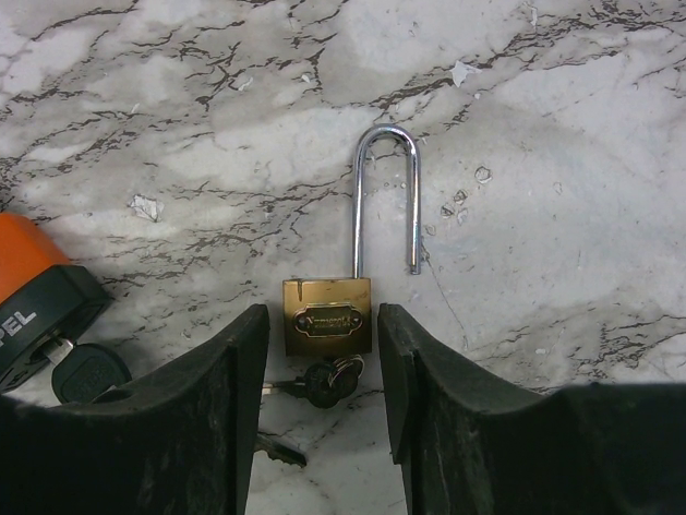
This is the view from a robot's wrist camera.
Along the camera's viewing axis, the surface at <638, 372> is 15.9 centimeters out.
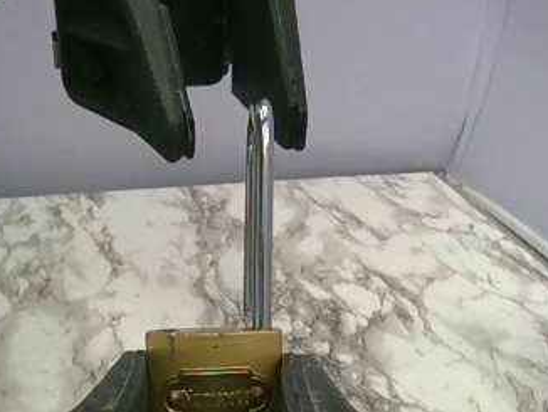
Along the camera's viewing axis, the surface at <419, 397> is 54.5 centimeters out.
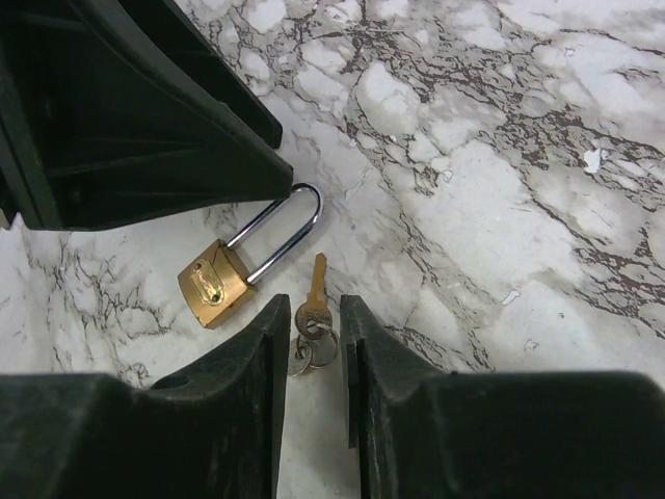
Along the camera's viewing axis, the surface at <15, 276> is 22.8 centimeters out.
